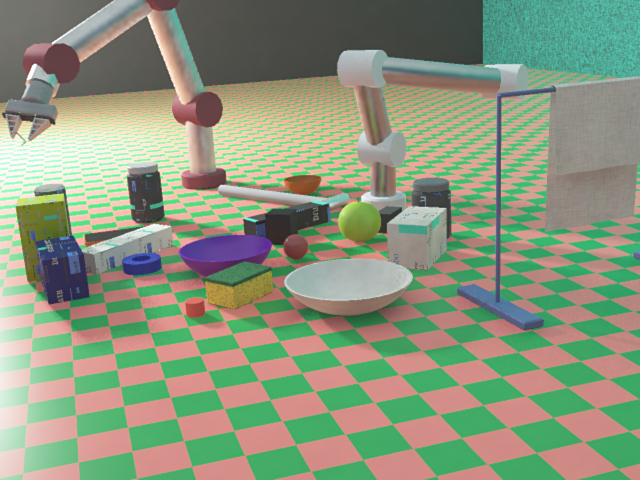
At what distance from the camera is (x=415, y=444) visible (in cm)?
78.3

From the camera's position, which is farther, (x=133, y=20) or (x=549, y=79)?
(x=549, y=79)

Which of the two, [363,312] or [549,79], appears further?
[549,79]

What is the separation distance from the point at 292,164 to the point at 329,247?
0.822 m

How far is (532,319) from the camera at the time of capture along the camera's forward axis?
3.405ft

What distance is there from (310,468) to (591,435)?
0.895 ft

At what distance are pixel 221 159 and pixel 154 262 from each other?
1046mm

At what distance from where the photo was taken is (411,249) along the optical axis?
128.7 cm

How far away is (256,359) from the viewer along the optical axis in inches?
39.13

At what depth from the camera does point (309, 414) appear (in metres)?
0.852

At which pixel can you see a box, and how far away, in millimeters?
(417, 237), 1277 millimeters

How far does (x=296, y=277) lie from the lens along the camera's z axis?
1186 mm

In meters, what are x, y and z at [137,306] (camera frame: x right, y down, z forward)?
(-0.270, 0.098, 1.199)

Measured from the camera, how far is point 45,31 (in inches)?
174.75

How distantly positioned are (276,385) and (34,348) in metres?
0.356

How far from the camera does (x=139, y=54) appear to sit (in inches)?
181.77

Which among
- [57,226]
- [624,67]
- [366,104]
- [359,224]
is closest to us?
[57,226]

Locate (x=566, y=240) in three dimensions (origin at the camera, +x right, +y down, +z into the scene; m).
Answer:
(0.426, 0.001, 1.402)
